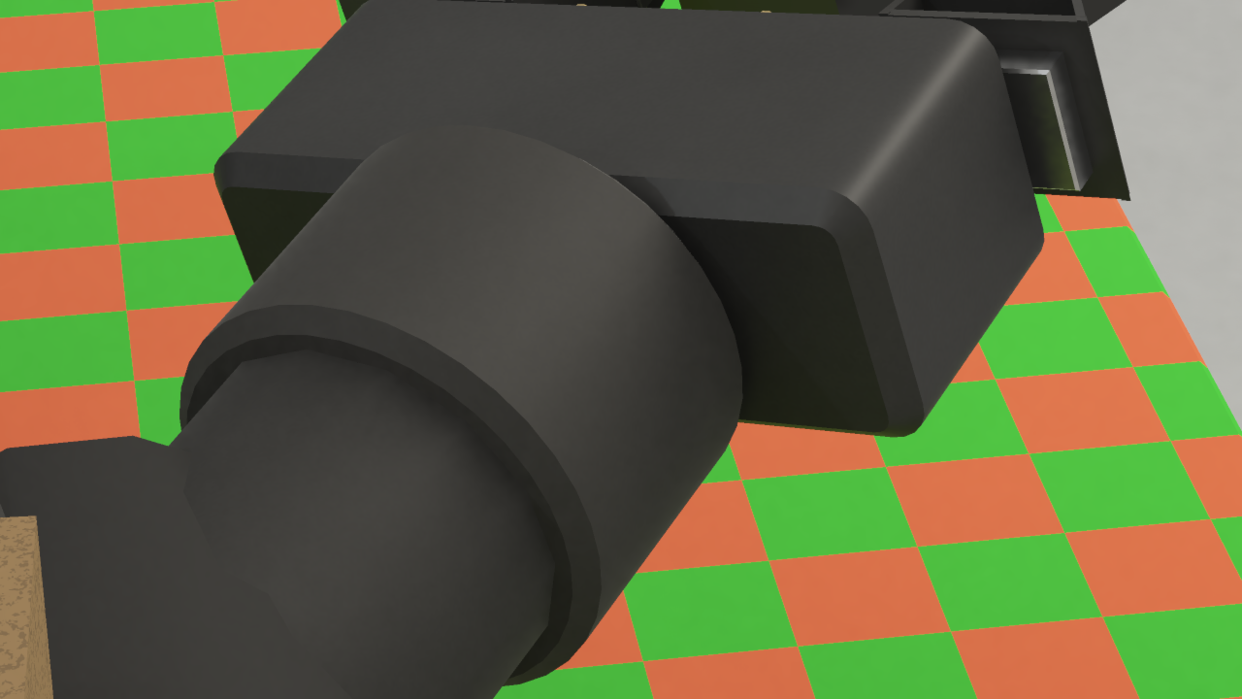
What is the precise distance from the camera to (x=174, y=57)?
3.458 ft

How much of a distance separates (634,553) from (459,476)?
0.037 m

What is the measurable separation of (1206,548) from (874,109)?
0.275m

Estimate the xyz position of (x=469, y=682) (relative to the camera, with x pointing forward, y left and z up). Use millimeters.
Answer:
(570, 21, -45)

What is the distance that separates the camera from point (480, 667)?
1.879 feet

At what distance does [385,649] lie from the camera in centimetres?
55.5

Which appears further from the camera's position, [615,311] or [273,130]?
[273,130]

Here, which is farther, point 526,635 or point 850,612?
point 850,612

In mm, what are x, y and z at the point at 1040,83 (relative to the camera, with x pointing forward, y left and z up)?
(628, -63, 40)

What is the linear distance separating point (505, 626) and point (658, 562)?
0.280 meters

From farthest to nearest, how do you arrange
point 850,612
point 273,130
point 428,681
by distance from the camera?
1. point 850,612
2. point 273,130
3. point 428,681

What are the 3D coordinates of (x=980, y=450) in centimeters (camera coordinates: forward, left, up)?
(89.1, -7.6, -2.2)

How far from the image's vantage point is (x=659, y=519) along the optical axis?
0.603 m

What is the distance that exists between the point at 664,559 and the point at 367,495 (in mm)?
297

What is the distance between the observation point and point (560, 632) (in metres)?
0.595

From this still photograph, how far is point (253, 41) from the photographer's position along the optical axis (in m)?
1.061

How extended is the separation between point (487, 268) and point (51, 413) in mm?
339

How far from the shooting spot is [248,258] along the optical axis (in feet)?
2.158

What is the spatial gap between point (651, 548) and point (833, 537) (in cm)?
25.8

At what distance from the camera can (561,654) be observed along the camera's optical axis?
0.600m

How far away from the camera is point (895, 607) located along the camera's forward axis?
84.1 centimetres

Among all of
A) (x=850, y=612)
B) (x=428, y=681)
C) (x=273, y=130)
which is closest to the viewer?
(x=428, y=681)
